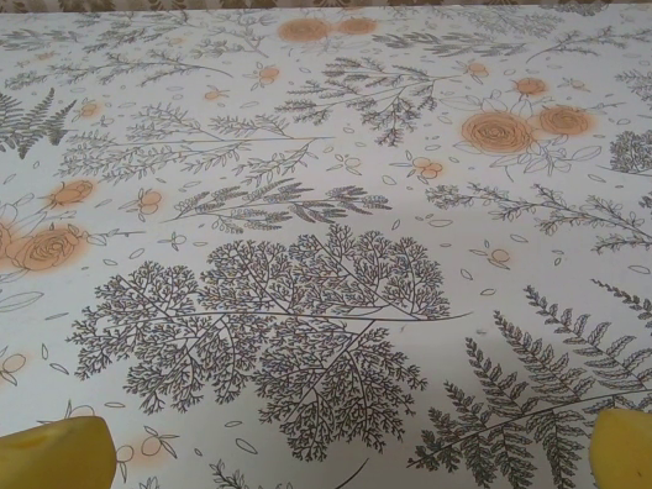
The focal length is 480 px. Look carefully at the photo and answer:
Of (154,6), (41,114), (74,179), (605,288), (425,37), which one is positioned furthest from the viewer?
(154,6)

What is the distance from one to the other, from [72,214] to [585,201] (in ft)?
0.85

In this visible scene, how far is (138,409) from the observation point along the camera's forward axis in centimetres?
17.7

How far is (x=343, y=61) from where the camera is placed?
33.7 centimetres

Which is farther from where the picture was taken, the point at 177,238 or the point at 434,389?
the point at 177,238

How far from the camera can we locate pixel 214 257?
0.734ft

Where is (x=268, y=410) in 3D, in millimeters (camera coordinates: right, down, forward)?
(-21, 60, 173)

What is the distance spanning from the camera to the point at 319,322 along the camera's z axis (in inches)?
7.73

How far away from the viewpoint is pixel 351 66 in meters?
0.33

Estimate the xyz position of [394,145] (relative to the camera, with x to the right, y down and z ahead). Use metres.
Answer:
(0.039, -0.056, 0.270)

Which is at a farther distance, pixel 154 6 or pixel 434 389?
pixel 154 6

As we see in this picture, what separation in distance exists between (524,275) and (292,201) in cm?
11.6

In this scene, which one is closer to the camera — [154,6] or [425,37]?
[425,37]

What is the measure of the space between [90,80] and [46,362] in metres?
0.22

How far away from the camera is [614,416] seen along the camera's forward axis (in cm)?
8.4

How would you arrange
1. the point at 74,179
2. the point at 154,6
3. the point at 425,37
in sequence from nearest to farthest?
the point at 74,179, the point at 425,37, the point at 154,6

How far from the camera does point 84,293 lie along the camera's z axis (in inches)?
8.48

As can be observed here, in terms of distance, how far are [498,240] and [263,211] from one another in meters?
0.11

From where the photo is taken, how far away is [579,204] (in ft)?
0.75

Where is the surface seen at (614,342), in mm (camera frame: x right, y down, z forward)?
(112, 38, 180)

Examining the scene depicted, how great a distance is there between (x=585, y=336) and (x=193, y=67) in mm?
300

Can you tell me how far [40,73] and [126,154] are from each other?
135 millimetres

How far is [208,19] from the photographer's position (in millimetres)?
396
